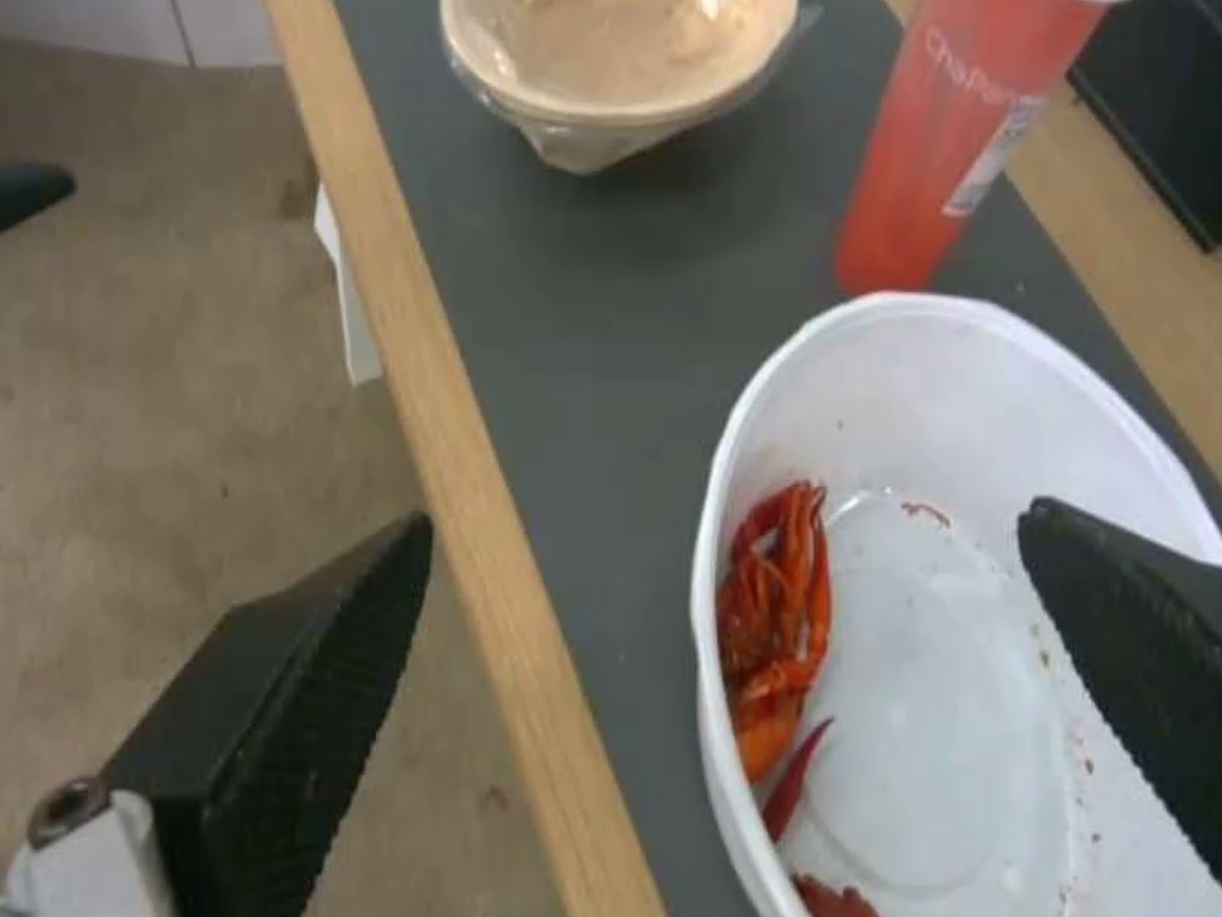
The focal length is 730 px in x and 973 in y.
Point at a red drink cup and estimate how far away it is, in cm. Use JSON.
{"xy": [980, 107], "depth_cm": 33.0}
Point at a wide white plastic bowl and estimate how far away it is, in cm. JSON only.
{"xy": [963, 660], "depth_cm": 36.0}
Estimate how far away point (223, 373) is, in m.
1.14
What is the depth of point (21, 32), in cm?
126.3
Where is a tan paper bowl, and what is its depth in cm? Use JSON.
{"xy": [619, 26], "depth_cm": 45.0}
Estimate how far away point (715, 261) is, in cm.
42.6
